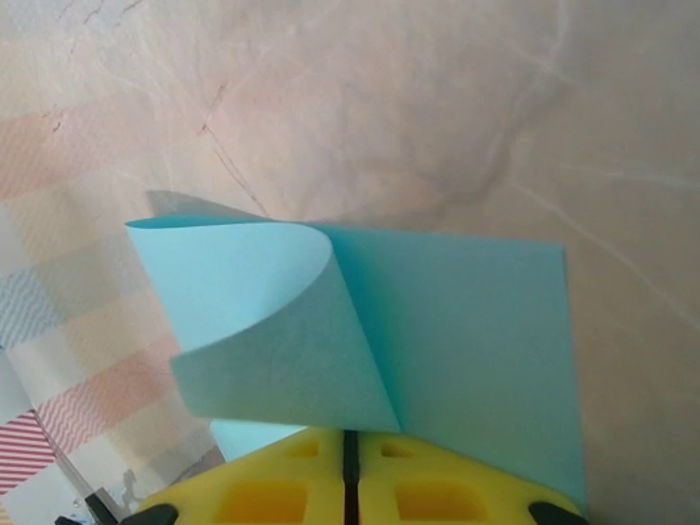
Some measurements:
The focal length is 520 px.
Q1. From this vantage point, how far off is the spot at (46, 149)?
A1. Depth: 0.158 metres.

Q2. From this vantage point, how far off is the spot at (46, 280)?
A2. Depth: 0.245 metres.

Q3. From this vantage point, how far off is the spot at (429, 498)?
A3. Depth: 0.071 metres.

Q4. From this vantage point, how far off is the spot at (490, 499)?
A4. Depth: 0.064 metres.

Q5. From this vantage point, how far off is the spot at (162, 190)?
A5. Depth: 0.111 metres.

